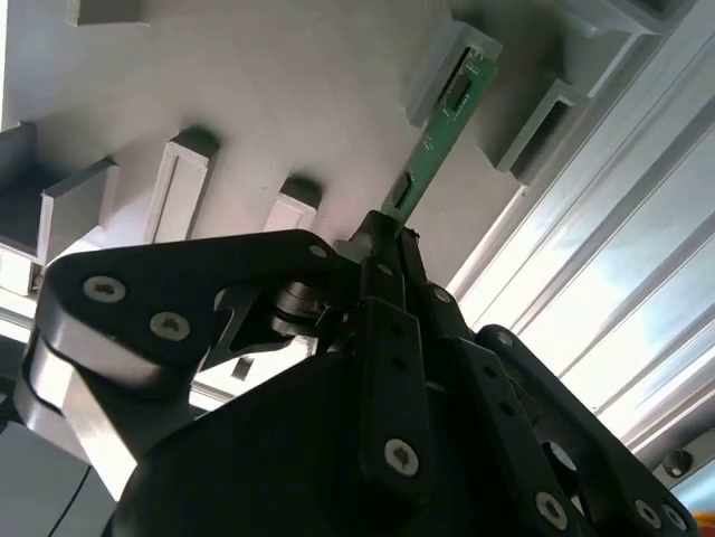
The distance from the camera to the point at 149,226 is 193 millimetres.
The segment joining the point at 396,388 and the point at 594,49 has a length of 152 millimetres.
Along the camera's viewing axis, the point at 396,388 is 77 millimetres out.
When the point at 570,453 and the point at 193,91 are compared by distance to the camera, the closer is the point at 570,453.
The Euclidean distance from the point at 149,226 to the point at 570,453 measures 178 millimetres.
